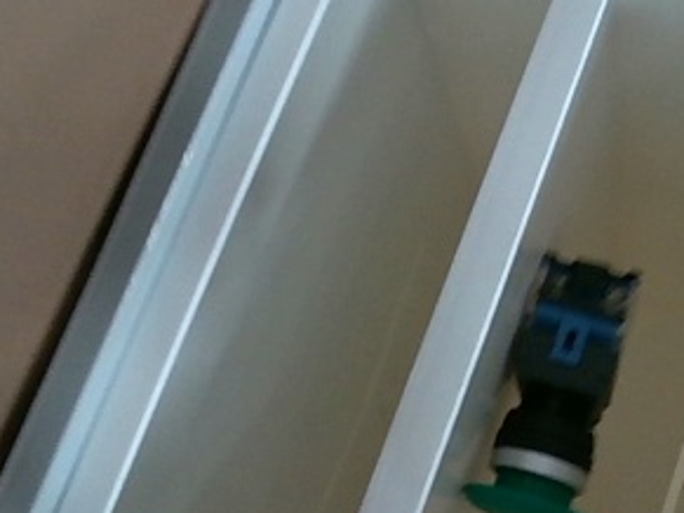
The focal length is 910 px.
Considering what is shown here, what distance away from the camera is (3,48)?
0.578ft

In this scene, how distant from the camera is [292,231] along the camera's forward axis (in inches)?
9.49

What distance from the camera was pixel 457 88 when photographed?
0.306m

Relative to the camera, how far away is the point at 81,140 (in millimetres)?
203

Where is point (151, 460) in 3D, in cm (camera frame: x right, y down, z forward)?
(-4.4, 4.7, 20.9)

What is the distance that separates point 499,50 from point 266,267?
4.17 inches

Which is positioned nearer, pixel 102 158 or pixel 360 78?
pixel 102 158

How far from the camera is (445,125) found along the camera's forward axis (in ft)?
1.045

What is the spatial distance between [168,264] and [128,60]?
46 millimetres

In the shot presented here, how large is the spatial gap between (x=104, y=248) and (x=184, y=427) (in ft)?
0.152

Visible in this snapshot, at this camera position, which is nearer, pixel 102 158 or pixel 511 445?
pixel 102 158

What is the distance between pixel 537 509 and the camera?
231mm

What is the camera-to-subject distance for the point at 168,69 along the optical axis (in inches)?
8.77

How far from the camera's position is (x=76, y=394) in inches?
7.89

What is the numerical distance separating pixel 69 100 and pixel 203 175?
0.110 feet

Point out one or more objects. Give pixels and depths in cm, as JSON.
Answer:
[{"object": "small green-capped button", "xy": [560, 405], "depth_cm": 23.4}]

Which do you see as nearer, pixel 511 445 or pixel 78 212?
pixel 78 212

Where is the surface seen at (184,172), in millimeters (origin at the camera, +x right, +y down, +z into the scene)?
(-36, -19, 211)
